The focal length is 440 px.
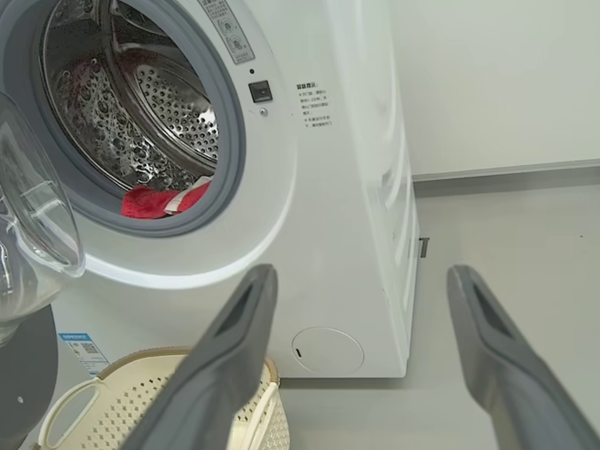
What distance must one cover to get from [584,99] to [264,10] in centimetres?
74.6

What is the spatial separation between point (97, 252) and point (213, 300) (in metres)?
0.174

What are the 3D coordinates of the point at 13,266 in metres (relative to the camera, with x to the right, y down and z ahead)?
(-0.217, 0.032, 0.351)

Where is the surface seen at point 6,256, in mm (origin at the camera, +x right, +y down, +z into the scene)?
(-220, 24, 348)

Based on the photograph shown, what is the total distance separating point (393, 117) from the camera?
660 millimetres

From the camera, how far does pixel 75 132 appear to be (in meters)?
0.608

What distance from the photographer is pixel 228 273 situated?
55.2 cm

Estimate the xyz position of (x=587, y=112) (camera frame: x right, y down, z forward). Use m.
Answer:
(0.578, -0.229, 0.832)

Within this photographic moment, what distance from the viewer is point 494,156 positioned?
3.085ft

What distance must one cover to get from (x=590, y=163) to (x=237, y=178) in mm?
805

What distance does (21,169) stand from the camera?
1.288ft

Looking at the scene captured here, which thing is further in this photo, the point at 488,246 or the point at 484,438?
the point at 488,246

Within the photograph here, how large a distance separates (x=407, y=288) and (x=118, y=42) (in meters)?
0.578

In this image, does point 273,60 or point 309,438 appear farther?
point 309,438

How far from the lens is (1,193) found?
362mm

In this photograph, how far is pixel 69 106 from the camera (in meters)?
0.608

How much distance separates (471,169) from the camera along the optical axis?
97.3 centimetres

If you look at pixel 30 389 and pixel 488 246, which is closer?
pixel 30 389

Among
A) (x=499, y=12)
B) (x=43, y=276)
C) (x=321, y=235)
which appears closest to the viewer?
(x=43, y=276)

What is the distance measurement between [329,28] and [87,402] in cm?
51.7

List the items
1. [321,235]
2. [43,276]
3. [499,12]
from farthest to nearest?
[499,12], [321,235], [43,276]

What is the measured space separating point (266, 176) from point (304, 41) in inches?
5.91

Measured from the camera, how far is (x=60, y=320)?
686 mm
